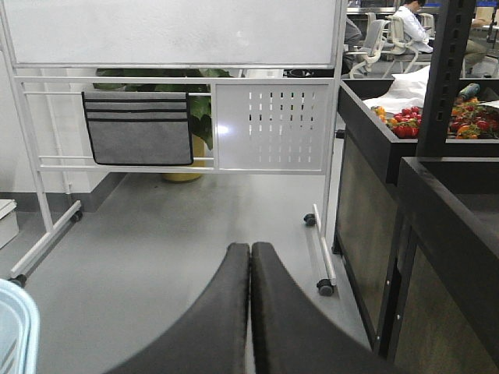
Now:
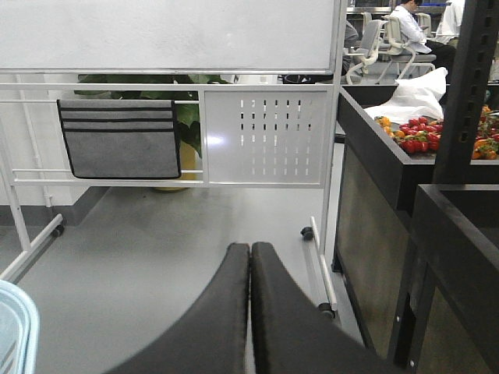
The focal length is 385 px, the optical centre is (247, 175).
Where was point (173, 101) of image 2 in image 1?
[187, 93]
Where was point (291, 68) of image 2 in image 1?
[296, 62]
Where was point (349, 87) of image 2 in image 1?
[349, 81]
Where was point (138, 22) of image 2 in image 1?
[157, 21]
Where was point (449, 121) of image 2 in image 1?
[428, 103]
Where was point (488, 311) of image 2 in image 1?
[451, 249]
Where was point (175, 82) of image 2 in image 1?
[186, 76]
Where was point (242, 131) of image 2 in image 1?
[250, 121]
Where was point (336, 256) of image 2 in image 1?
[336, 239]
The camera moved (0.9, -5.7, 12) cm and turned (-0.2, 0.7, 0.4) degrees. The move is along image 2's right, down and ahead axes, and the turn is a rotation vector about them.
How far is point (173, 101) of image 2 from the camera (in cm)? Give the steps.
Same point in image 1: (187, 93)
Lens distortion: small
Without the rotation = (187, 93) rotated by (0.2, -0.7, -0.4) degrees = (182, 92)
Parallax in x = 182 - 173 = 9 px, too small to triangulate
Estimated depth ≈ 130.0 cm
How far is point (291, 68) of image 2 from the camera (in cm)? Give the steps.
Same point in image 1: (296, 62)
Lens distortion: small
Without the rotation = (296, 62) rotated by (0.2, -0.7, -0.4) degrees = (290, 60)
Parallax in y = 60 - 68 = -8 px, too small to triangulate
Estimated depth ≈ 124.6 cm
